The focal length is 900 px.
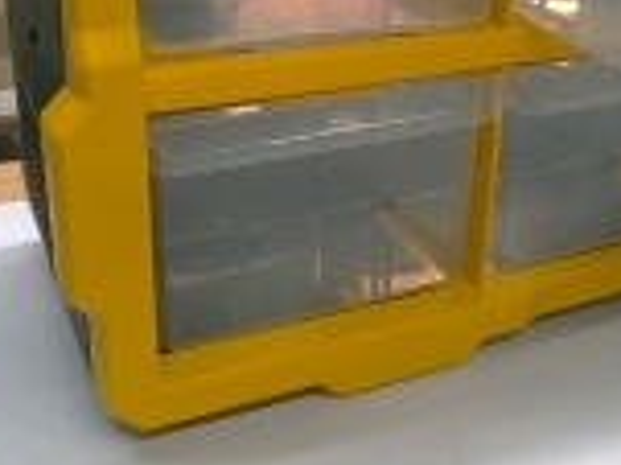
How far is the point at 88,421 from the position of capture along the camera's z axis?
0.290 metres

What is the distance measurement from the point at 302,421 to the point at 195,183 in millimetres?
87

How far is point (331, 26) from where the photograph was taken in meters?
0.255

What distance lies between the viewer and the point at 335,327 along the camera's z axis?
299 mm

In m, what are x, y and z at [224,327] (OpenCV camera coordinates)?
(-0.028, 0.030, 0.288)

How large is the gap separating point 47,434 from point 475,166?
163 millimetres

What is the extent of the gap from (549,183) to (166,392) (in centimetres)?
15.4

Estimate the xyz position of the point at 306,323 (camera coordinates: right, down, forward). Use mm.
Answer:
(-2, 29, 299)

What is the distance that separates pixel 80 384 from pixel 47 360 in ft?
0.066

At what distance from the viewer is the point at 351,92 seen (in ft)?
0.858

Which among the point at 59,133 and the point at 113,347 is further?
the point at 113,347

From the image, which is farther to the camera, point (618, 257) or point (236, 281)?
point (618, 257)

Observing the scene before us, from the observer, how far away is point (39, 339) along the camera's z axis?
330 millimetres

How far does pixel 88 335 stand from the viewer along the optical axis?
0.272 metres

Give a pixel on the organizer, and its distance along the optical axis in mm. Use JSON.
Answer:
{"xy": [322, 63], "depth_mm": 252}

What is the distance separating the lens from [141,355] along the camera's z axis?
0.861 ft

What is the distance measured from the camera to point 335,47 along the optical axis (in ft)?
0.839
